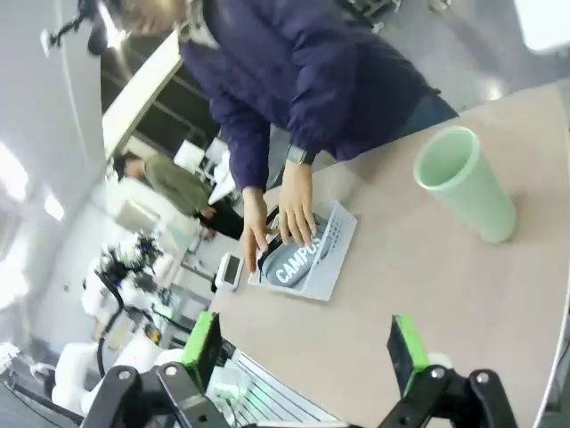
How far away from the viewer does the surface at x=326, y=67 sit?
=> 57.6 centimetres
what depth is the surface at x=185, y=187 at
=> 233.2 centimetres
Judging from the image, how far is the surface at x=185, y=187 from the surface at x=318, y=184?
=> 161.3 centimetres
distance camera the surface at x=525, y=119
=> 41.5 centimetres
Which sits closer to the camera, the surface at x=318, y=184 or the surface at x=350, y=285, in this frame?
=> the surface at x=350, y=285
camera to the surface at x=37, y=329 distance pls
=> 445.7 centimetres
